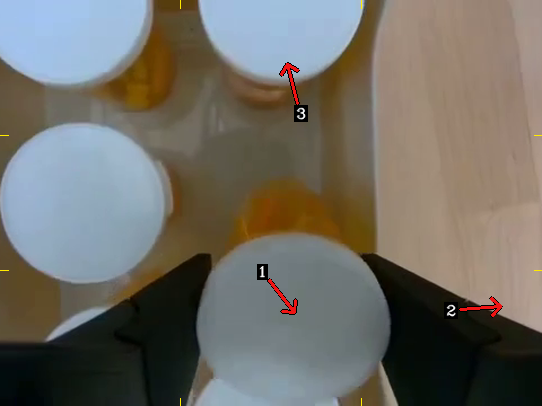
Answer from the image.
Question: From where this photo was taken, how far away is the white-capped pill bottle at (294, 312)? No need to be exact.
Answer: Depth: 77 millimetres.

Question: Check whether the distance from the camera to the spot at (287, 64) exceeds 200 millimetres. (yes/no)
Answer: No

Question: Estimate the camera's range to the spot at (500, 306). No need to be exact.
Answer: About 184 millimetres from the camera.

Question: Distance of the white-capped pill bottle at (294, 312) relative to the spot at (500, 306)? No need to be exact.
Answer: I'd say 155 millimetres.

